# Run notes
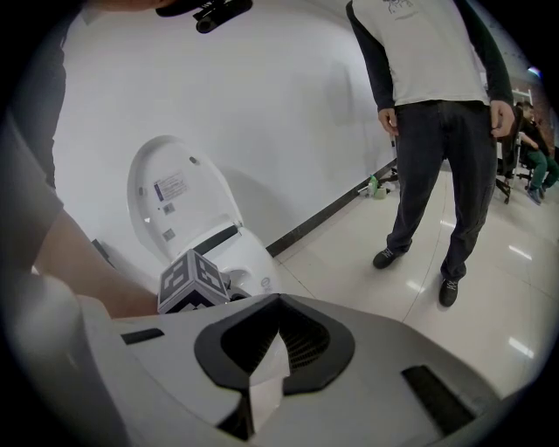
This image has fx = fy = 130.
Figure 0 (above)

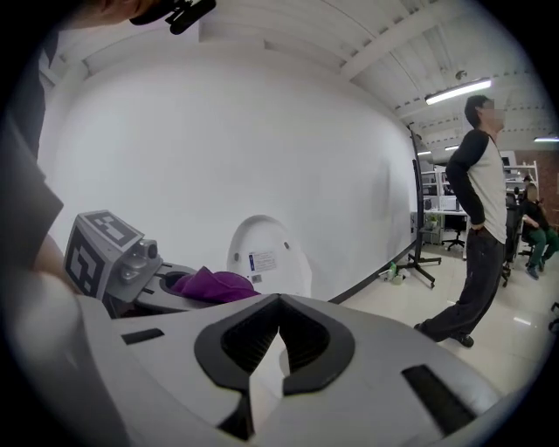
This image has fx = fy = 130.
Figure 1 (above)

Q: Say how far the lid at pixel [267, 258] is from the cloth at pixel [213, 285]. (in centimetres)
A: 55.0 cm
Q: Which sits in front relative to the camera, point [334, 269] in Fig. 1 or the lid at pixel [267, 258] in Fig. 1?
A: The lid at pixel [267, 258] in Fig. 1
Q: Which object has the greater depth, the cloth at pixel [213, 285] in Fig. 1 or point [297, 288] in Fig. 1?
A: Point [297, 288] in Fig. 1
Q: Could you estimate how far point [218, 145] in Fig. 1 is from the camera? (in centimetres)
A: 69.6 cm
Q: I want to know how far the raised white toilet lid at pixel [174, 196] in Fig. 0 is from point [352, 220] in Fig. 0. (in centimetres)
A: 130.7 cm
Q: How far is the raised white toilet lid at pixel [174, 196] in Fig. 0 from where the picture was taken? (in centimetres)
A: 47.1 cm
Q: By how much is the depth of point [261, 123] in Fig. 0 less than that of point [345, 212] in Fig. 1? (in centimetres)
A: 40.6 cm
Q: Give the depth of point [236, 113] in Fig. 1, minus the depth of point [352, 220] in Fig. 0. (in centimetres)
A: -42.5 cm
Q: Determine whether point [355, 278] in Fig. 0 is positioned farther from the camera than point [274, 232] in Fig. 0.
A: Nope
